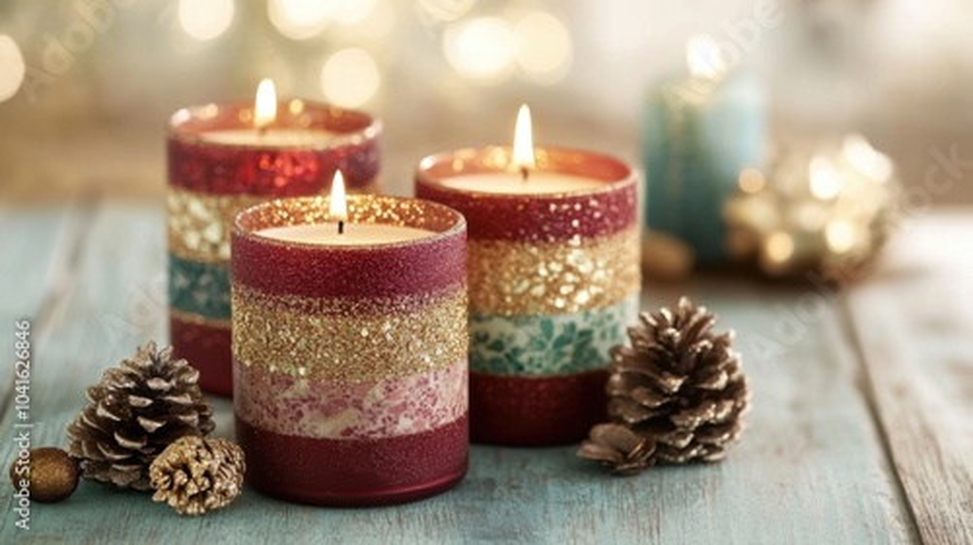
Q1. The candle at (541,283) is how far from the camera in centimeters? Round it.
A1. 96cm

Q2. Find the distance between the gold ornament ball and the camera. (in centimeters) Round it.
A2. 91cm

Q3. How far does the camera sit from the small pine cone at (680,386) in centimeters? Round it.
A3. 94cm

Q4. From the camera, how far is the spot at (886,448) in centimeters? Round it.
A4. 98cm

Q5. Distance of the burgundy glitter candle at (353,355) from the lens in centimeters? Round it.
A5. 89cm

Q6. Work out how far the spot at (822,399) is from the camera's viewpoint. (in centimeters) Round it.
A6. 103cm

